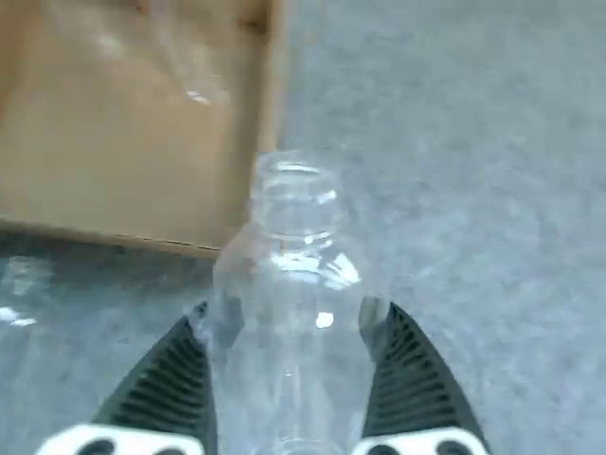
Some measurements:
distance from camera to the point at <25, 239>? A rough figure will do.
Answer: Approx. 22 centimeters
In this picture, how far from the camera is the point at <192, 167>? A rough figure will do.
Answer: Approx. 24 centimeters
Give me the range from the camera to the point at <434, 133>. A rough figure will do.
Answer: Approx. 27 centimeters
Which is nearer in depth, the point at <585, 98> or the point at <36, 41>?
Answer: The point at <36, 41>
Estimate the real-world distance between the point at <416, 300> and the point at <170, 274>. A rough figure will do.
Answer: Approx. 13 centimeters
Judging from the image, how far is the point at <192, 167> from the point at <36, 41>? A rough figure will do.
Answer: Approx. 12 centimeters
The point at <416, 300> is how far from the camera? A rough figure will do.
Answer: Approx. 24 centimeters
